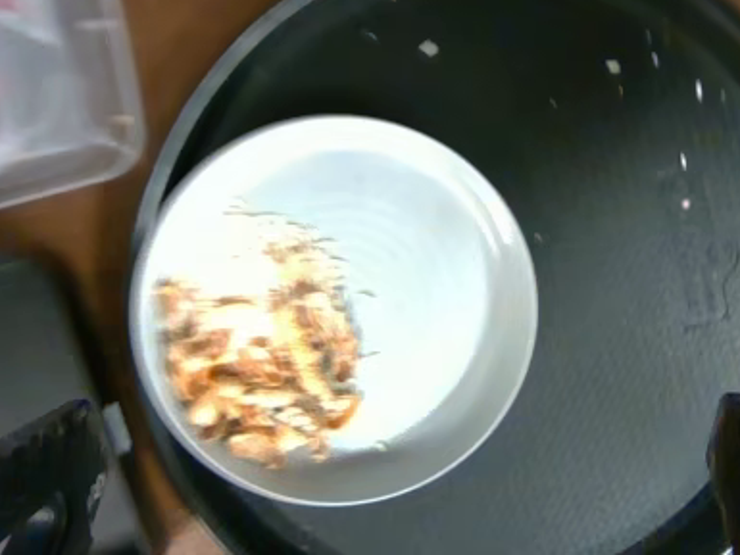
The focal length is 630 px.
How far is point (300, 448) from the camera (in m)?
0.30
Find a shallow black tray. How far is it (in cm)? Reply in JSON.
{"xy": [669, 187], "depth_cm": 32.6}
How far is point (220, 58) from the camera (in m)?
0.28
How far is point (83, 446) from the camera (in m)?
0.09
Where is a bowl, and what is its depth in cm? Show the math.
Pixel: (362, 179)
Edge pixels: (131, 312), (537, 312)
Apparent span = 537 − 131 = 406 px
Actual span ≈ 19.0 cm
Depth = focal length × actual span / apparent span = 630 × 19.0 / 406 = 29.5 cm
